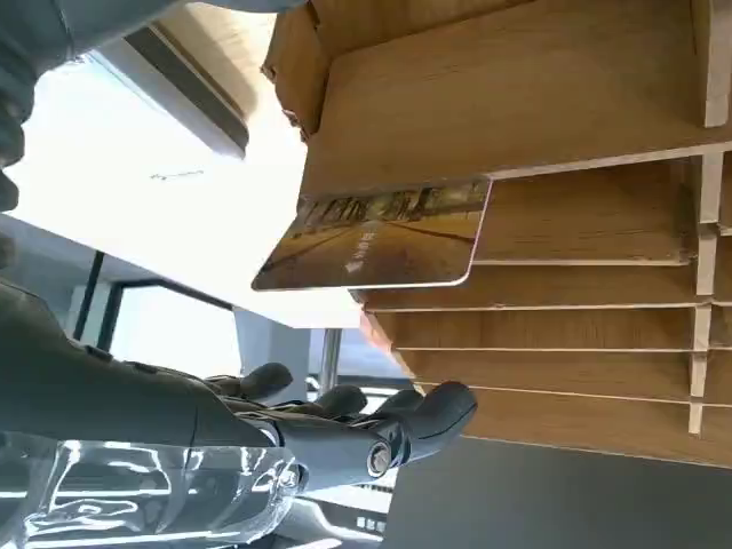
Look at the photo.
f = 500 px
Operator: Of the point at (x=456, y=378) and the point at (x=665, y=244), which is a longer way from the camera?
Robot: The point at (x=456, y=378)
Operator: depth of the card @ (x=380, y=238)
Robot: 11.7 cm
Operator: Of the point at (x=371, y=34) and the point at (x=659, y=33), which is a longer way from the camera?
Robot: The point at (x=371, y=34)
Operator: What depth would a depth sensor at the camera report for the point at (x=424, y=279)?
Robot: 10.1 cm
